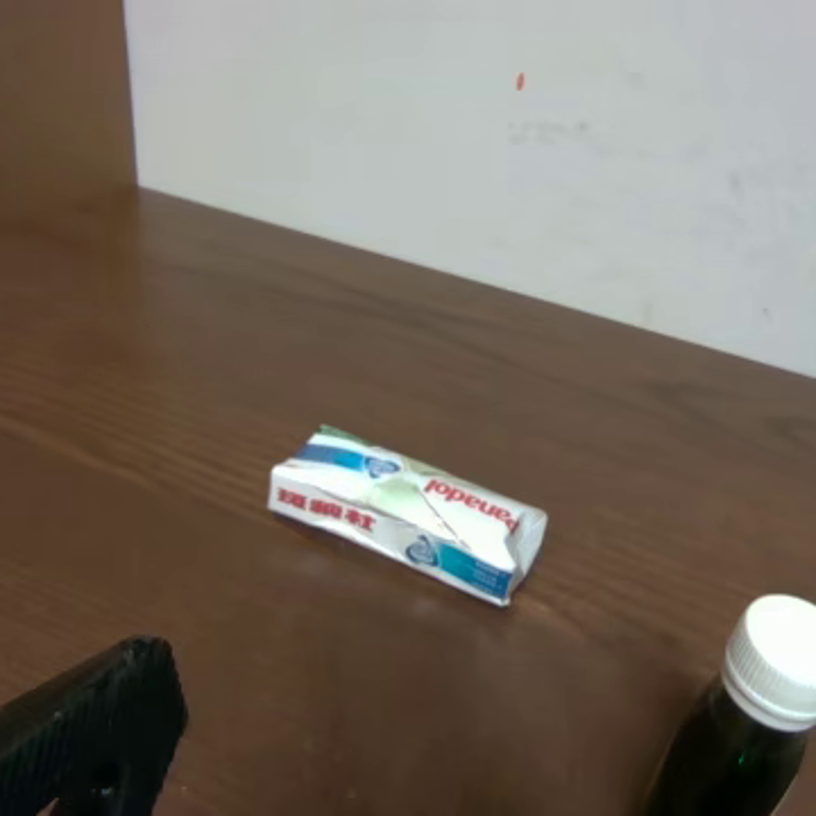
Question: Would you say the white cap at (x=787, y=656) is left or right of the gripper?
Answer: right

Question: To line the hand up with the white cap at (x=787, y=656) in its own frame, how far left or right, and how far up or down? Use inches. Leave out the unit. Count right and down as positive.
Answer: (2.7, 2.5)

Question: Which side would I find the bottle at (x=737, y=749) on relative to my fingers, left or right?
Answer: right

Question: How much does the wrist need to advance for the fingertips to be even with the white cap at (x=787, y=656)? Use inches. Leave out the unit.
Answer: 2.6

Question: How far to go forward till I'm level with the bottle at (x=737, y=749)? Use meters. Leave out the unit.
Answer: 0.062

